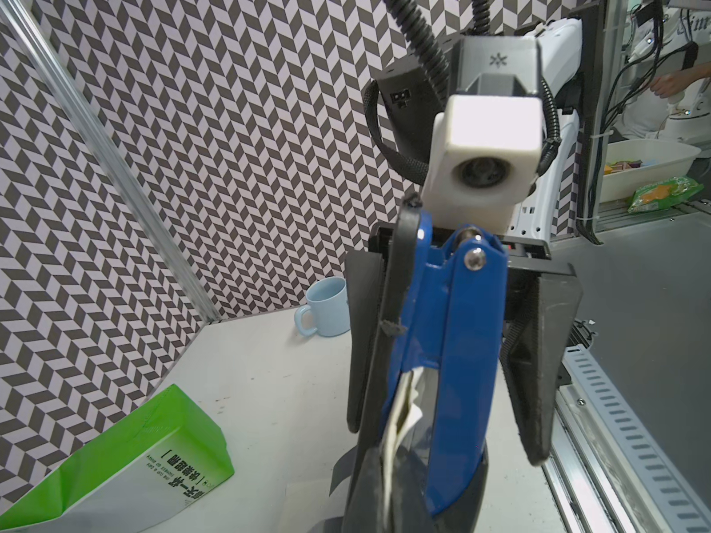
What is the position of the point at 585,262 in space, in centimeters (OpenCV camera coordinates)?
(47.2, -0.7, 58.6)

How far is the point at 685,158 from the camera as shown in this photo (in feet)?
2.162

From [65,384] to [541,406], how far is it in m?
0.719

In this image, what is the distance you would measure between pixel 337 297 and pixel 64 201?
0.539 m

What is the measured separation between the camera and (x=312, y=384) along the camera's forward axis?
20.82 inches

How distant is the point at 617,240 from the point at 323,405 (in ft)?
2.237

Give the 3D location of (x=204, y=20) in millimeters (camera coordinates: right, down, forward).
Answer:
(-265, -406, 578)

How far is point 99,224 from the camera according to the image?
0.654 metres

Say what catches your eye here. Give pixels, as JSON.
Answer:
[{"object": "cream receipt", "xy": [403, 418]}, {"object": "stapler", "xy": [452, 352]}]

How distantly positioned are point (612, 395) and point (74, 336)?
0.860 m

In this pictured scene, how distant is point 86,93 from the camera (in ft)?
2.153

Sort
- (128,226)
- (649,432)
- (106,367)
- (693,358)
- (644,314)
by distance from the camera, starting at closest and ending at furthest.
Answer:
1. (649,432)
2. (693,358)
3. (644,314)
4. (106,367)
5. (128,226)

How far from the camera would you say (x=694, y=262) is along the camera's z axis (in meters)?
0.501

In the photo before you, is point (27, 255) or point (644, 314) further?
point (27, 255)

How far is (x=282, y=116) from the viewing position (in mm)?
642

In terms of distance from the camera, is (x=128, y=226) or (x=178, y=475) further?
(x=128, y=226)

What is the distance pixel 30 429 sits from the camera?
475mm

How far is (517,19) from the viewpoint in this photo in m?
0.539
